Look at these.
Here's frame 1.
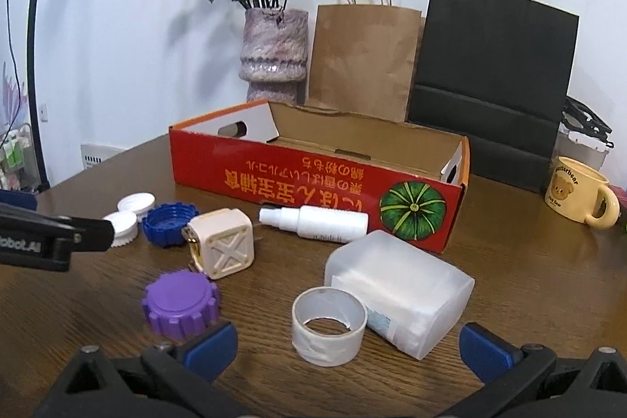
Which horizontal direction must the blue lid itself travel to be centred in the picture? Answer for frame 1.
right
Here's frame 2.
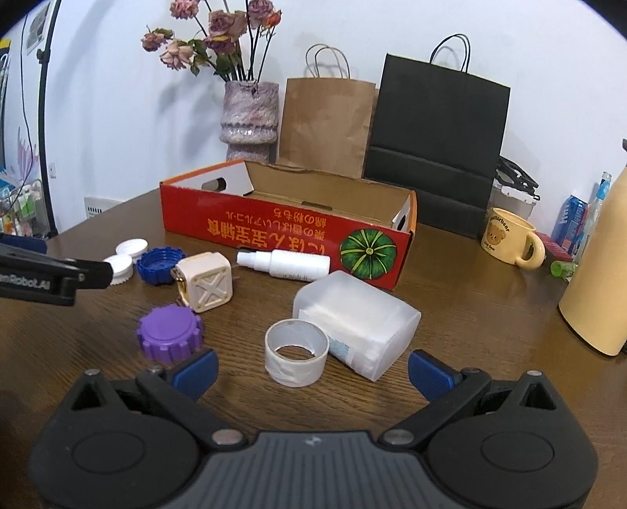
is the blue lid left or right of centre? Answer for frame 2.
left
